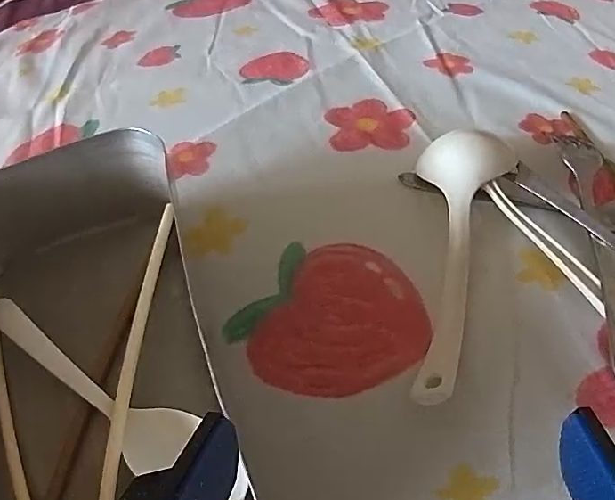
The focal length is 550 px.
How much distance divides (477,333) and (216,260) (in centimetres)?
12.2

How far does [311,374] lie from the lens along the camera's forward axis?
0.21 m

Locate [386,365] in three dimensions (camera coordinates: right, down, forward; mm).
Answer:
(31, 45, 209)

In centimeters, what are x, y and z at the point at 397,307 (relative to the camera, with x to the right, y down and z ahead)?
(3.8, 2.4, 22.8)

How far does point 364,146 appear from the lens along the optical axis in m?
0.30

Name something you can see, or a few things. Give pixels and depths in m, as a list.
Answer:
- white ladle (456,242): 0.244 m
- flowered cloth (367,28): 0.413 m
- white spoon (153,434): 0.183 m

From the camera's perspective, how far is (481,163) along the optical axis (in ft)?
0.83

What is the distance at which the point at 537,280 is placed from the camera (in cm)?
23.1

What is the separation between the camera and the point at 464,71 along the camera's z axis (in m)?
0.36

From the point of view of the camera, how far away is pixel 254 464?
18.6 centimetres

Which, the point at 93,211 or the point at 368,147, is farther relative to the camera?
the point at 368,147

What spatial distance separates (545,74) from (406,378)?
268mm

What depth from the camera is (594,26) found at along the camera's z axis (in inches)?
16.59

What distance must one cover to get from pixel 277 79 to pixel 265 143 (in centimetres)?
7.5

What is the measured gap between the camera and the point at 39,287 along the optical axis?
251 mm

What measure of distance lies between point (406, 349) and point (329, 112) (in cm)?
17.3

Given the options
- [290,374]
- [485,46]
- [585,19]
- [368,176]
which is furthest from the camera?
[585,19]

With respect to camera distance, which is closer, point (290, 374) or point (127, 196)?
point (290, 374)
